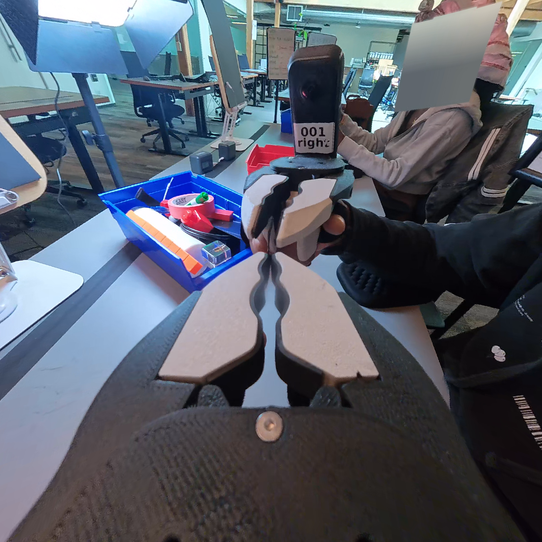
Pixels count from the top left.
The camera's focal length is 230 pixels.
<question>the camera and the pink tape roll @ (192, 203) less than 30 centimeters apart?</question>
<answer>no</answer>
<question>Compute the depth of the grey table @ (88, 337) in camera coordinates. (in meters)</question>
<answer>0.34 meters</answer>
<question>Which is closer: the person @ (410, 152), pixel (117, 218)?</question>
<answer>pixel (117, 218)</answer>
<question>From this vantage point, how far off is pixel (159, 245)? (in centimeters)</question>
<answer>35 centimeters</answer>
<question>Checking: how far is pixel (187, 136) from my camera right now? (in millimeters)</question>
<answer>3563 millimeters</answer>
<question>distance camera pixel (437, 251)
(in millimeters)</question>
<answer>372 millimeters</answer>
